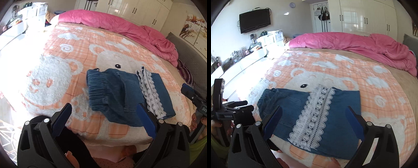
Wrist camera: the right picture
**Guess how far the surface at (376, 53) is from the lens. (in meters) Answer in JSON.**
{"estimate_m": 0.52}

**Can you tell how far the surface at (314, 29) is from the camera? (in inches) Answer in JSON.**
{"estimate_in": 113}

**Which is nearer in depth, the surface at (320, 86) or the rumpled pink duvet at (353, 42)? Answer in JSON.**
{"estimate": "surface at (320, 86)"}

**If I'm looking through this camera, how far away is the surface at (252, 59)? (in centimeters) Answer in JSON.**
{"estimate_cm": 104}

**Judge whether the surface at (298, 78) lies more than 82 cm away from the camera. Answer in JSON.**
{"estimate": false}

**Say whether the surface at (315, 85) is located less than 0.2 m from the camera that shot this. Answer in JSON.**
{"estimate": false}

